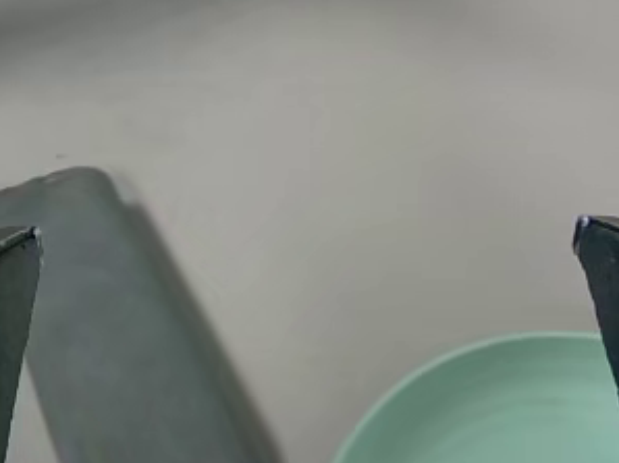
Q: what depth is pixel <15, 48> at
(Unit: cm) Reply in plain English.
A: About 41.5 cm.
Q: closer one? pixel <505, 46> / pixel <32, 256>
Reply in plain English.
A: Pretty sure it's pixel <32, 256>.
Q: Answer this for the image: pixel <287, 77> closer to the camera than pixel <210, 194>?
A: no
